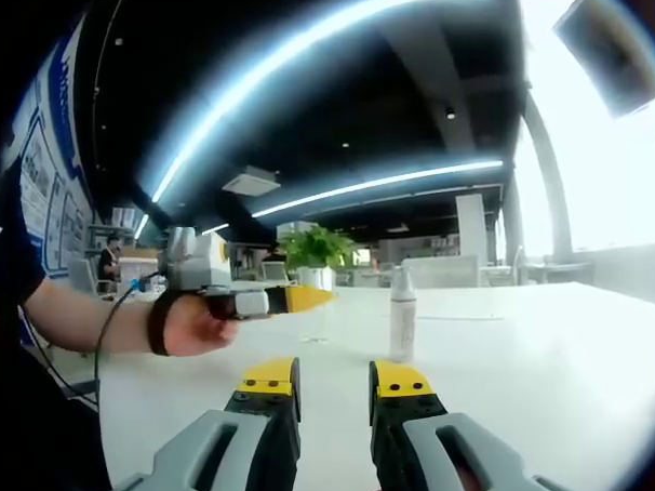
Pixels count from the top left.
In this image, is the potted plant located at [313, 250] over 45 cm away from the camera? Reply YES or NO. YES.
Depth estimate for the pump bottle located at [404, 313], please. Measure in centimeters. 25.9 cm or so.
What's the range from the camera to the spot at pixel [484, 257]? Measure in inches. 175.2 in from the camera.
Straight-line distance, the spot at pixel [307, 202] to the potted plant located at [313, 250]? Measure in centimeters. roughly 420.4 cm
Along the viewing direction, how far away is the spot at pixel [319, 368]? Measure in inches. It's about 10.0 in away.
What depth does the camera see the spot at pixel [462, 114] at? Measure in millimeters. About 2222 mm.
